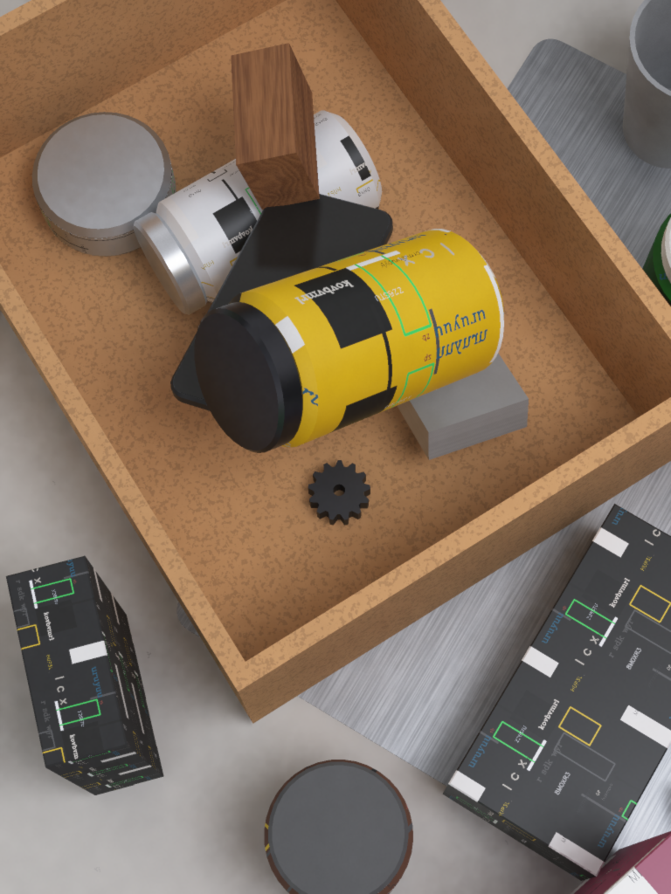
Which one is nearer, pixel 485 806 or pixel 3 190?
pixel 485 806

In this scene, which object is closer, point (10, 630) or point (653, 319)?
point (653, 319)

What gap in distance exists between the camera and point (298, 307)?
764mm

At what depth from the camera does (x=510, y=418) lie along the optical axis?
2.958 feet

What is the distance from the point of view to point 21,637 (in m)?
0.764

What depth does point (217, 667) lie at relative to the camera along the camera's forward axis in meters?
0.910

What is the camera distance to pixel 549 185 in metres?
0.873

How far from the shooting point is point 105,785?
859 millimetres

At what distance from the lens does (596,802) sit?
2.705 feet

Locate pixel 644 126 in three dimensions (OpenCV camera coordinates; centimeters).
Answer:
(18.6, -19.4, 95.7)

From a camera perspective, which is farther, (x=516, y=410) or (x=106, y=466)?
(x=516, y=410)

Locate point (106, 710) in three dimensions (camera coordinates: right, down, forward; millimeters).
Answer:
(-109, 125, 754)

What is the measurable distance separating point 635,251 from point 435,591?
267 millimetres

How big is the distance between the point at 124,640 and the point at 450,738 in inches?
7.54

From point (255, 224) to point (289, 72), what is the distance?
0.086m

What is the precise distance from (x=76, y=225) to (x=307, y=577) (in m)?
0.252

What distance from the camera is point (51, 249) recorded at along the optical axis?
38.78 inches
